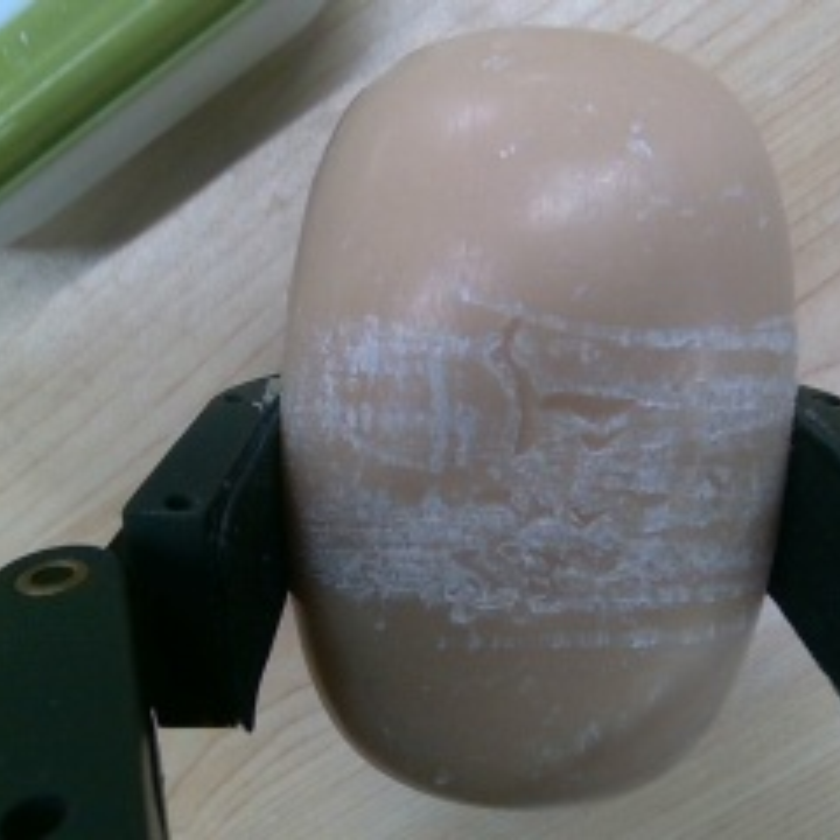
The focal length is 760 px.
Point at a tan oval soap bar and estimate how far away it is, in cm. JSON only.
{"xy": [540, 341], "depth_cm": 6.8}
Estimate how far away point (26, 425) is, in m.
0.139
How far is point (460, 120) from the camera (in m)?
0.069
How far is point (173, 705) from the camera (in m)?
0.072
